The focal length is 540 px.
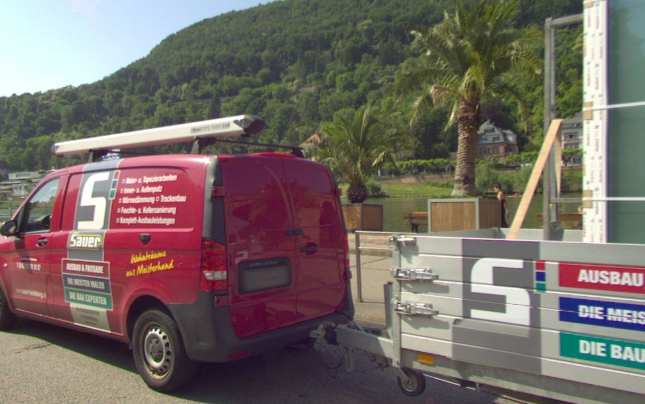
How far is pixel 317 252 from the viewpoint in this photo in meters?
4.20

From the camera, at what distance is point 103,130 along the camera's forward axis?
16.9 feet

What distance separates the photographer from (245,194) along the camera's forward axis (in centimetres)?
369

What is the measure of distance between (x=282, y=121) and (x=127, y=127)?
1.90 meters

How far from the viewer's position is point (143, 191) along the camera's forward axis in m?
4.32

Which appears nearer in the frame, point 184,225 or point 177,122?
point 184,225

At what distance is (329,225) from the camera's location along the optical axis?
14.3ft

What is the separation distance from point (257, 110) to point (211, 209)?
0.77 metres

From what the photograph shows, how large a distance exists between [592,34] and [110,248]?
3839mm

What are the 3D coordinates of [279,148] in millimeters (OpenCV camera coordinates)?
(-336, -399, 4112)

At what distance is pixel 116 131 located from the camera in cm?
500

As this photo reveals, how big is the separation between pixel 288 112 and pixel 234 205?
28.9 inches

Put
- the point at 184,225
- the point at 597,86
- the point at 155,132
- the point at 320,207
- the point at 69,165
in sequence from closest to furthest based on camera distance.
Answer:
the point at 597,86
the point at 184,225
the point at 320,207
the point at 155,132
the point at 69,165

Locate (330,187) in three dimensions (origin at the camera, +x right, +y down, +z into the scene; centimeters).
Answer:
(5, -11, 445)

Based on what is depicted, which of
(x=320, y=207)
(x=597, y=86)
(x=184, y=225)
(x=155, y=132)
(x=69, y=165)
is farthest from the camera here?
(x=69, y=165)

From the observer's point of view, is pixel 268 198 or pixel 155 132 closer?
pixel 268 198

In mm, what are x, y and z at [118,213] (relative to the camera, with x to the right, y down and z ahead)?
(-1752, 94, 4498)

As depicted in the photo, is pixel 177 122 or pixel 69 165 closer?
pixel 177 122

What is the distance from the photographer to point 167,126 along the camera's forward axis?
4518mm

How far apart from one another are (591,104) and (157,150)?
10.3 feet

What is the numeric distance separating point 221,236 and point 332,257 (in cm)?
104

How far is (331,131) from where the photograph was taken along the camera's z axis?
719 inches

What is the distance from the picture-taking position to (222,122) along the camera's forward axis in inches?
162
